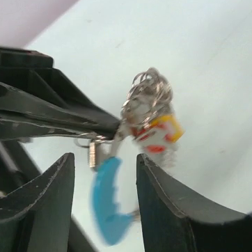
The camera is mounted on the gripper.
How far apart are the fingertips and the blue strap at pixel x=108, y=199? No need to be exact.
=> Approximately 5 centimetres
